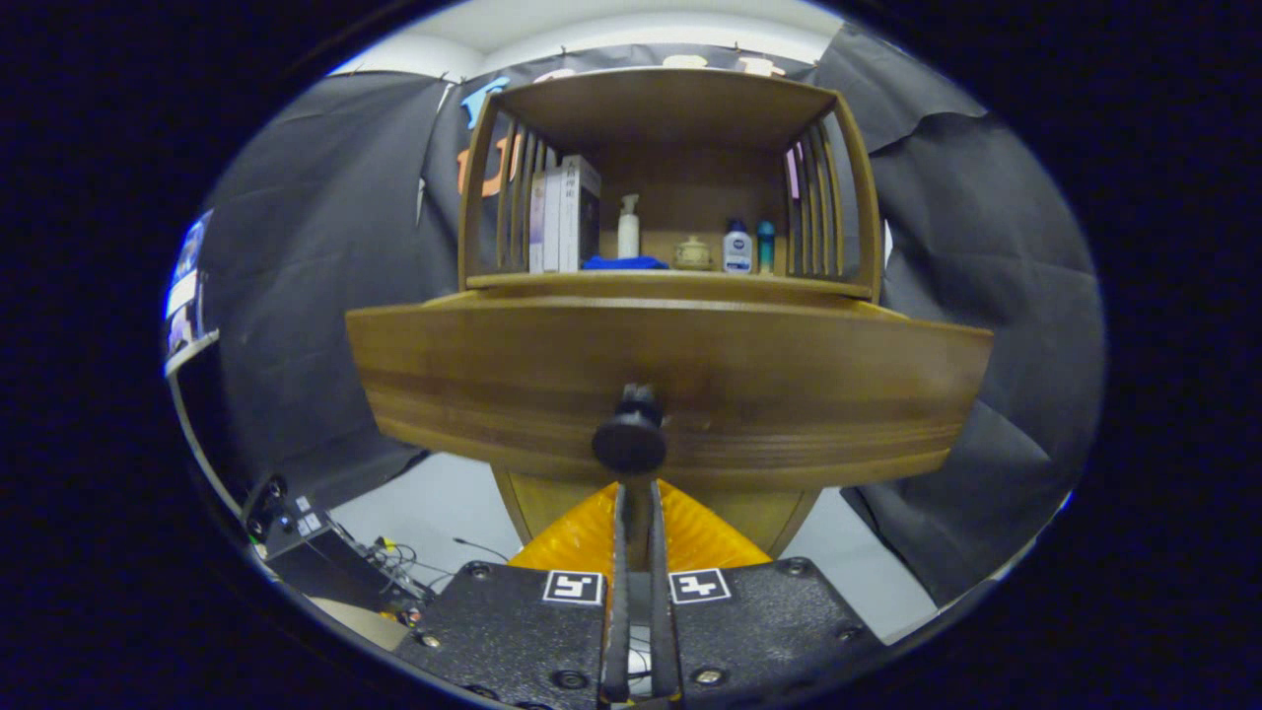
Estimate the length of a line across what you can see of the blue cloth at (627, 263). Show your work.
Physical size ≈ 14.3 cm
Opposite edges: (586, 263), (664, 263)
Apparent size = 664 - 586 = 78 px
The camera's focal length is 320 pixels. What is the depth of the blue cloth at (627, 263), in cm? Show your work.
Distance = focal length · physical size / apparent size = 320 · 14.3 / 78 = 58.7 cm
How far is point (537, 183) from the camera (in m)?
0.499
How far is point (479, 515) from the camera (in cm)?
70.3
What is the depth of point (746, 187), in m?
0.589
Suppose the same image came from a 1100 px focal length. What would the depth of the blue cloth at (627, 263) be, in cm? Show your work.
Distance = focal length · physical size / apparent size = 1100 · 14.3 / 78 = 201.7 cm
